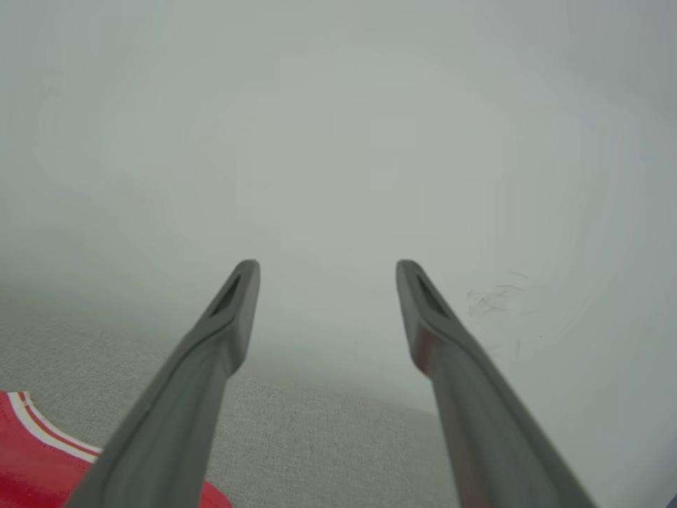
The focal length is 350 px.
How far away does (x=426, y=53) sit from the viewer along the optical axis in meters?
0.450

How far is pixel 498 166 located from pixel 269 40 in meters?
0.363

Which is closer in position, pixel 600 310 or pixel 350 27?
pixel 350 27

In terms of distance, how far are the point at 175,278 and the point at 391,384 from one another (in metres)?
0.409

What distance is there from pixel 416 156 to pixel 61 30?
53.9 centimetres

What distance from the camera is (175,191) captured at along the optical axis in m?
0.510

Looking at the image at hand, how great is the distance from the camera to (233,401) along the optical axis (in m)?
0.347

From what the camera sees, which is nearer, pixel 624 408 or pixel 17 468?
pixel 17 468

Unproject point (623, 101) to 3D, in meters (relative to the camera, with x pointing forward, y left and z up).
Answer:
(0.460, -0.386, 0.206)

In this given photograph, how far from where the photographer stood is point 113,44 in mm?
453

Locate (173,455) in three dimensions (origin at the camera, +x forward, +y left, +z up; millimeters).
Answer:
(57, 28, -35)

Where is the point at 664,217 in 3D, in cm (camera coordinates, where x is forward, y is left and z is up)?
(50.8, -48.4, 5.4)

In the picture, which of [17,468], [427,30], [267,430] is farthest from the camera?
[427,30]

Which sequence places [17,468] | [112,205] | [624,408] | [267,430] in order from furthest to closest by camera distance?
[624,408] > [112,205] > [267,430] > [17,468]

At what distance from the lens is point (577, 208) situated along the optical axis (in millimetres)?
507

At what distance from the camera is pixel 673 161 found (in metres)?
0.481

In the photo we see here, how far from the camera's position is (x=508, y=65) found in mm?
453

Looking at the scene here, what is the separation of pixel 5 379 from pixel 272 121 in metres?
0.415

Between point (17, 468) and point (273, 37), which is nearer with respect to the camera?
point (17, 468)

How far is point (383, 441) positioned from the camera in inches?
14.34

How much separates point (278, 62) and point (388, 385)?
540 millimetres

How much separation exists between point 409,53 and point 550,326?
1.546ft

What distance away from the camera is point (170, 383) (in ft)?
0.218
